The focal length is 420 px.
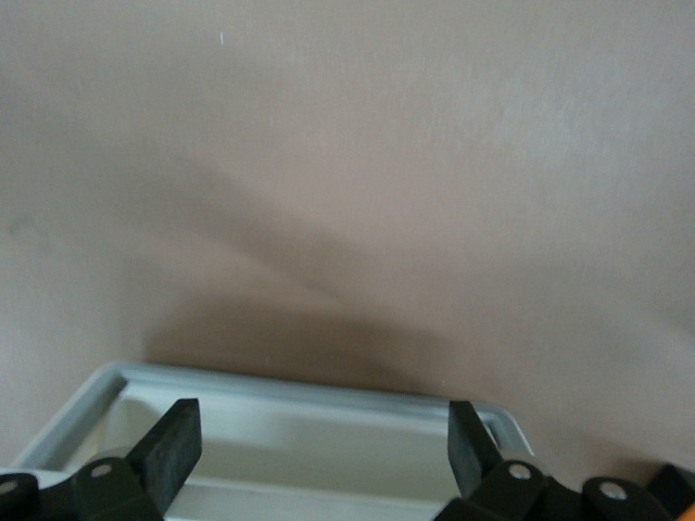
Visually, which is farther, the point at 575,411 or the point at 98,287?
the point at 575,411

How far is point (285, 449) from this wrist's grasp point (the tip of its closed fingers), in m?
0.150

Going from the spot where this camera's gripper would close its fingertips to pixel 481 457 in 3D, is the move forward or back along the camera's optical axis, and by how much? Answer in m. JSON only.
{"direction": "back", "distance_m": 0.049}

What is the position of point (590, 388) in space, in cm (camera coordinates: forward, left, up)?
(29.6, -16.9, -8.7)

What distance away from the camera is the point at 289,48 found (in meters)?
0.221

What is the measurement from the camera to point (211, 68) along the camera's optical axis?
22.5cm

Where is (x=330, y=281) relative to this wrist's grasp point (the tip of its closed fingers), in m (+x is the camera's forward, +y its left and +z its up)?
(0.106, 0.003, 0.052)

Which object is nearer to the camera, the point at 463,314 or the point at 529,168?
the point at 529,168

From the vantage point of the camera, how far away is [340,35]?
0.714 ft

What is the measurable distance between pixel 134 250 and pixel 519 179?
0.240m

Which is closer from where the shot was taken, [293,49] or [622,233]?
[293,49]

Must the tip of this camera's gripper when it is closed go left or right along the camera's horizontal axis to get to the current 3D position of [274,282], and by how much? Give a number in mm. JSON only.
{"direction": "left", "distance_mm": 39}

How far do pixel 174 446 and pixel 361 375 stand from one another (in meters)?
0.181

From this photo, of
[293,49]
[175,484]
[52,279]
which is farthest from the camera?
[52,279]

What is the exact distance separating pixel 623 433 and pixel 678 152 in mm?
204

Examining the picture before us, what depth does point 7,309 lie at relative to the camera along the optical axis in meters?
0.285

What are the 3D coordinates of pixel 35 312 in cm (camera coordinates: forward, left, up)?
(28.5, 21.6, -3.2)

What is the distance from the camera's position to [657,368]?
0.942 feet

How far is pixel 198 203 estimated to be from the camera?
0.832 feet

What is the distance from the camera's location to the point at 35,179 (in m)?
0.251

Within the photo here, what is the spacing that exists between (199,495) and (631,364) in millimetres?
284

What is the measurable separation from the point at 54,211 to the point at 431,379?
26.8cm

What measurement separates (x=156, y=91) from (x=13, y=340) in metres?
0.208

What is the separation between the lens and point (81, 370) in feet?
0.991

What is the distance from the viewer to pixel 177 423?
131mm

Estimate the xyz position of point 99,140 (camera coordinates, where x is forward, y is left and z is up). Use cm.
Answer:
(24.1, 14.5, 7.2)

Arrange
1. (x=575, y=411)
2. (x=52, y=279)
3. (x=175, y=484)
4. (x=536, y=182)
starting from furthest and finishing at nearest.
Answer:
(x=575, y=411) > (x=52, y=279) > (x=536, y=182) > (x=175, y=484)
